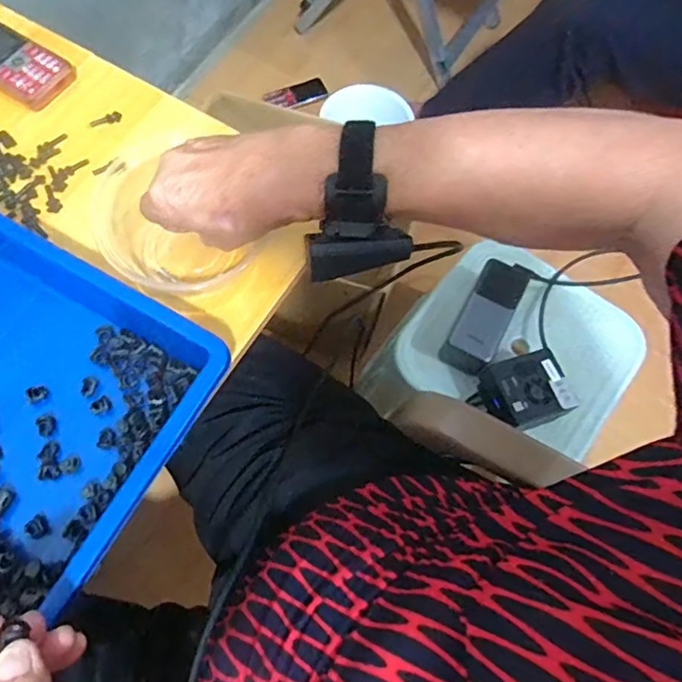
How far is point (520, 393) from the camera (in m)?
0.612
